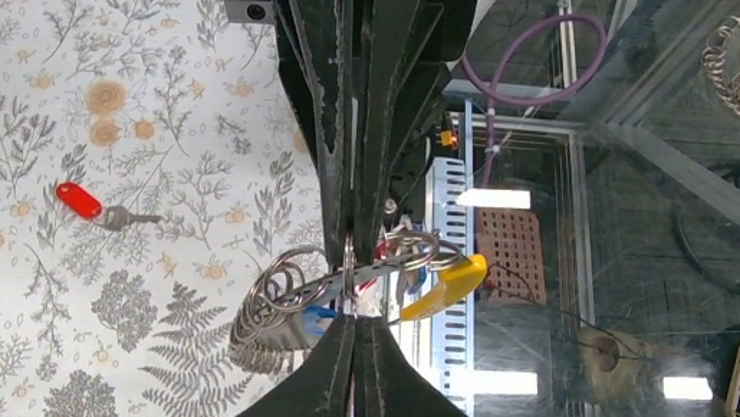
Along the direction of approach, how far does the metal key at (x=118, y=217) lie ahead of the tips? About 286 millimetres.
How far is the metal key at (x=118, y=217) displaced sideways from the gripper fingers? 230 millimetres to the left or so.
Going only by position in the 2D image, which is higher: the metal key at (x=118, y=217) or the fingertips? The metal key at (x=118, y=217) is higher in the 2D image.
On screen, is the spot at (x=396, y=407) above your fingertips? No.
